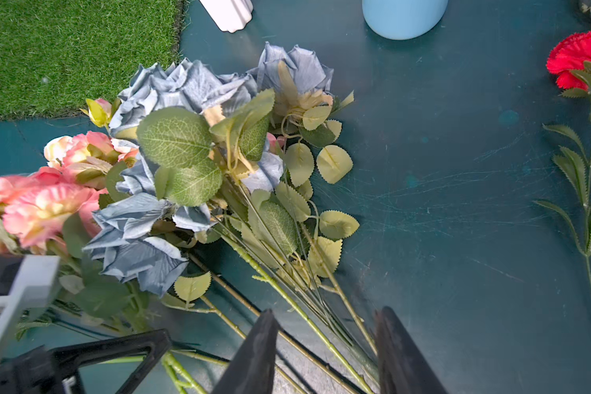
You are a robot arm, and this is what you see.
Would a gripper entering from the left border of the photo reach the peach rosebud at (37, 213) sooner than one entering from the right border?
Yes
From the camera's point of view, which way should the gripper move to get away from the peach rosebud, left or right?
Right
